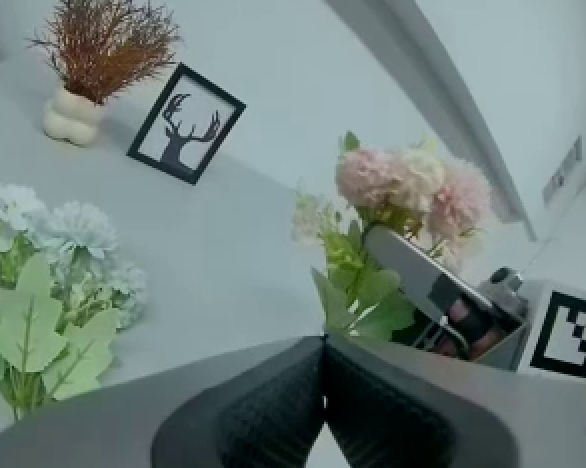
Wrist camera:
Which is nearer in depth, point x=131, y=257 or point x=513, y=219?
point x=131, y=257
Does point x=407, y=187 or point x=97, y=31 sit farther from the camera?
point x=97, y=31
Is point x=541, y=143 nearer to the camera than point x=471, y=309, or the other way round?
point x=471, y=309
